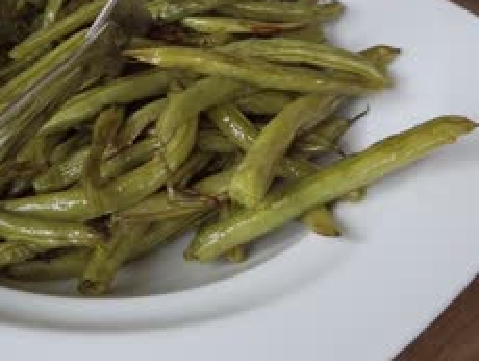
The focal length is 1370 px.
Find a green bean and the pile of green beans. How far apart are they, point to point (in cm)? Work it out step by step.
Green bean: pixel (328, 186), depth ≈ 44.6 cm
Pile of green beans: pixel (128, 130), depth ≈ 47.1 cm
Difference in the image plane ≈ 6.8 cm
Depth difference = 47.1 - 44.6 = 2.5 cm
Distance = sqrt(difference in the image plane^2 + depth difference^2) = sqrt(6.8^2 + 2.5^2) = 7.2 cm
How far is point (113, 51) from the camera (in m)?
0.478
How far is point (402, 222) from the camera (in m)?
0.437
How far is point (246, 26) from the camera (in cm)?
49.6
